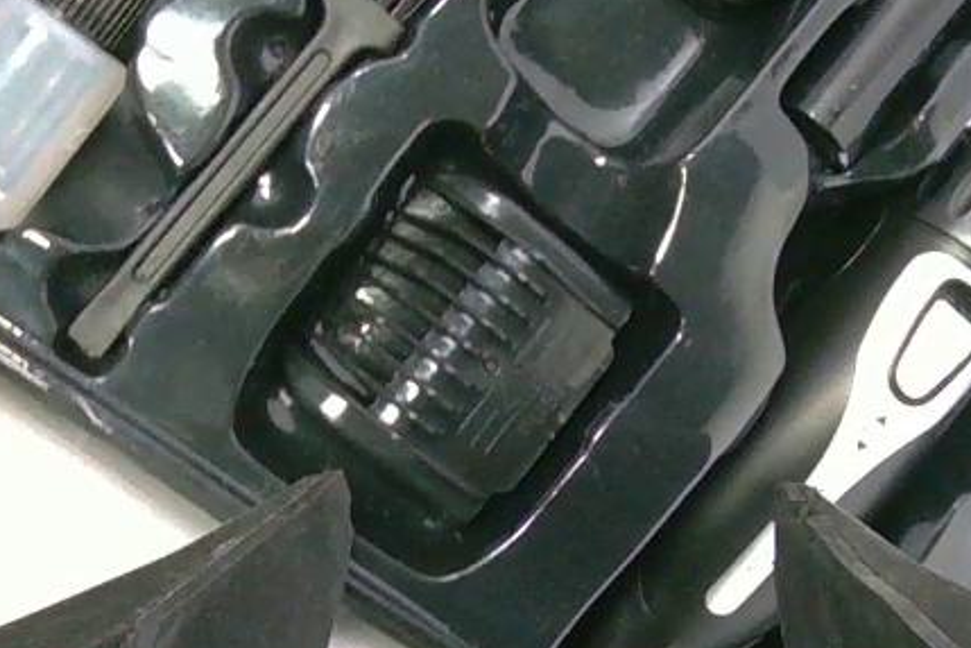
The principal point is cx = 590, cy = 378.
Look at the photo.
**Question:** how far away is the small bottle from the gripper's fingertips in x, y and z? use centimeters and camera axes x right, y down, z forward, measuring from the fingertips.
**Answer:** -7.5, -5.9, -1.2

